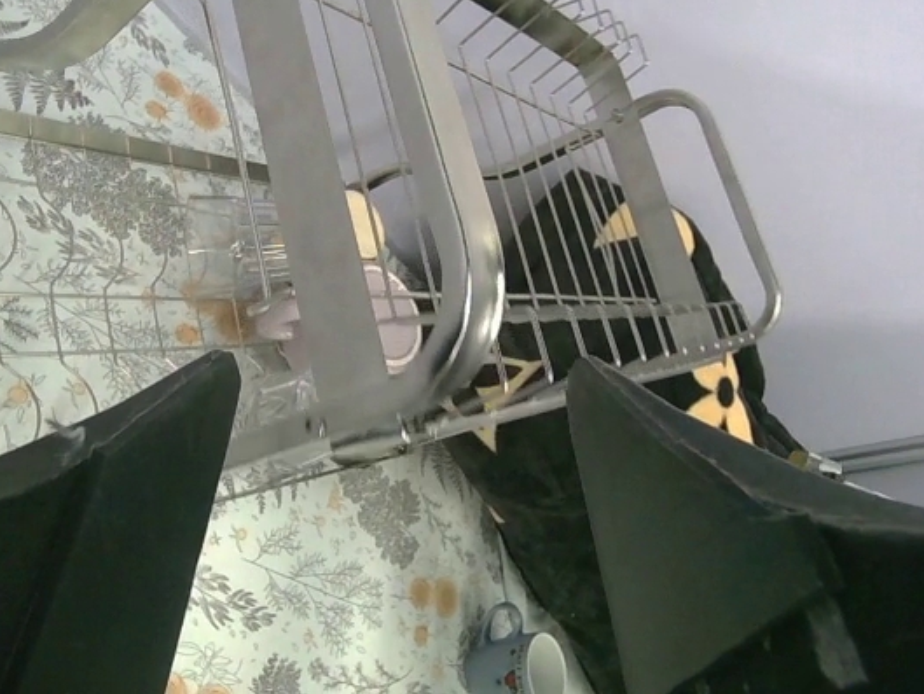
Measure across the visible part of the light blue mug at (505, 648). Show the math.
True span: about 8.9 cm
Opposite edges: (472, 648), (559, 648)
Apparent span = 559 - 472 = 87 px
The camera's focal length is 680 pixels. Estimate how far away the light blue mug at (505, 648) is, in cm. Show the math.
Distance from the camera = focal length * true span / apparent span = 680 * 8.9 / 87 = 69.6 cm
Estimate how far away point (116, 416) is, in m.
0.105
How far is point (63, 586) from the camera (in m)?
0.079
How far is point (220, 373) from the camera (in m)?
0.138
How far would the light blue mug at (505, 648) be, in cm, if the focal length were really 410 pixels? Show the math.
Distance from the camera = focal length * true span / apparent span = 410 * 8.9 / 87 = 41.9 cm
